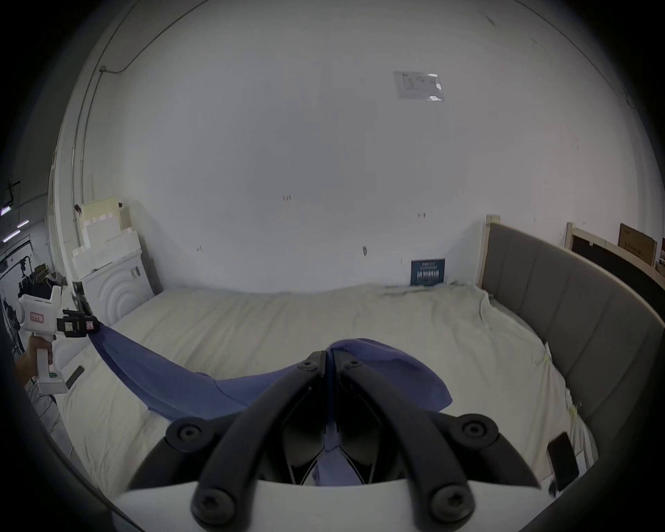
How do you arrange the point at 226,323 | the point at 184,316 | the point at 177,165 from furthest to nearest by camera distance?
the point at 177,165
the point at 184,316
the point at 226,323

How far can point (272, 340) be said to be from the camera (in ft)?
2.051

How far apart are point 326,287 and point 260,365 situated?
1.836 feet

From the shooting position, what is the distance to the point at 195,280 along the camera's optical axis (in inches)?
44.91

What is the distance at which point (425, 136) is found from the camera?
0.691m

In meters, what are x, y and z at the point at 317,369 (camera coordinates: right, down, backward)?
(-0.007, 0.048, -0.085)

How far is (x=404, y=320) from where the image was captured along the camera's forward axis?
65.2cm

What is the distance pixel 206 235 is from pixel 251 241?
32.4 cm

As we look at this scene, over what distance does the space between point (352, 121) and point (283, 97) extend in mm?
363

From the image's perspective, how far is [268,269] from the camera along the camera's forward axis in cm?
102.4

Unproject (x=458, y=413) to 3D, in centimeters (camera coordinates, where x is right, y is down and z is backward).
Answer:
(27.3, 31.8, -29.0)

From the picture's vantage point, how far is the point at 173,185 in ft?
3.026

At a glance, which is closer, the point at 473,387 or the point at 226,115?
the point at 473,387

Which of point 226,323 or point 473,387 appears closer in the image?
point 473,387

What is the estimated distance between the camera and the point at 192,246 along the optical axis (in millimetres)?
1055

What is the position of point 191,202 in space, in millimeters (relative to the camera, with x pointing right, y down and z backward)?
(-852, -389, -947)

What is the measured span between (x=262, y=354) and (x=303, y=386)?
57.9 cm

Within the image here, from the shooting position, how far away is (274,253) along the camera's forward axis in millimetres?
986

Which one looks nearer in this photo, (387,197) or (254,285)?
(387,197)

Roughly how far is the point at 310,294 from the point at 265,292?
295 mm

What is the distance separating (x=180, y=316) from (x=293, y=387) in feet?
3.506

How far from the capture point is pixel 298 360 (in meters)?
0.530

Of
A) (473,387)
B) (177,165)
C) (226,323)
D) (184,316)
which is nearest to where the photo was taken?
(473,387)
